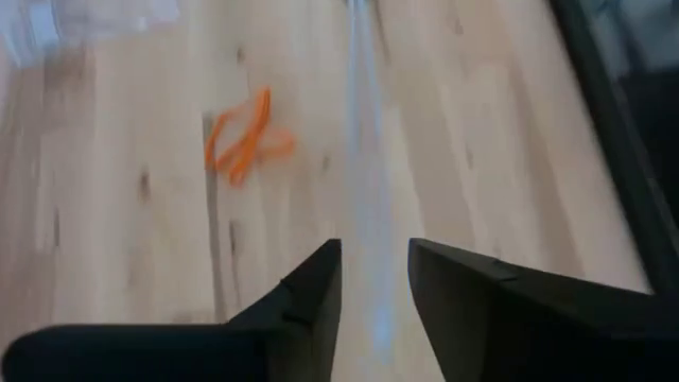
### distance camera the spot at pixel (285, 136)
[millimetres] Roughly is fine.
304 mm or so.

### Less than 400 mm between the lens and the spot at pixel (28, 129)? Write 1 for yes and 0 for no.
1

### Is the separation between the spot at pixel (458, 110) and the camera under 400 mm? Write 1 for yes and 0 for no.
1

